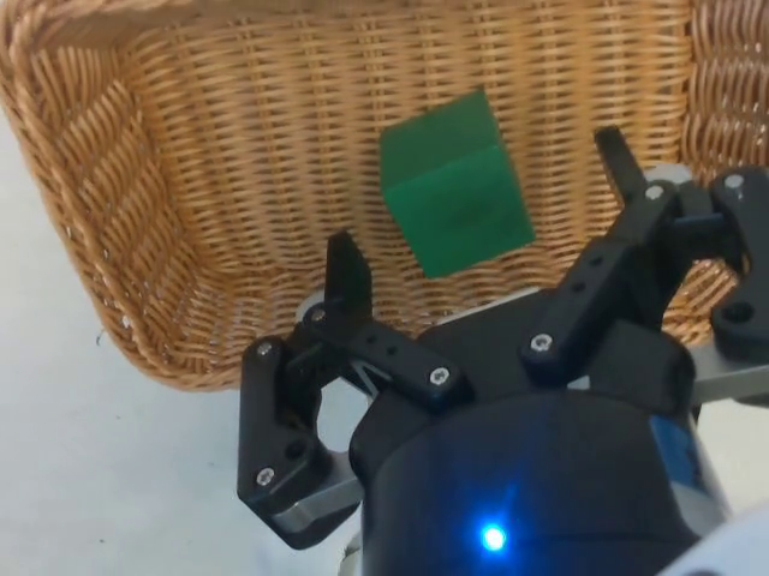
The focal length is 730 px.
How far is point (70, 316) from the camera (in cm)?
41.0
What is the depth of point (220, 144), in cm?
33.1
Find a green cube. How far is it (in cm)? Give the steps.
Pixel: (449, 183)
Edges: (422, 115), (479, 262)
Apparent span = √((479 - 422)² + (262 - 115)²) = 158 px
Physical span ≈ 6.8 cm
Depth = focal length · physical span / apparent span = 730 · 6.8 / 158 = 31.4 cm
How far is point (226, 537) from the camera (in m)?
0.55
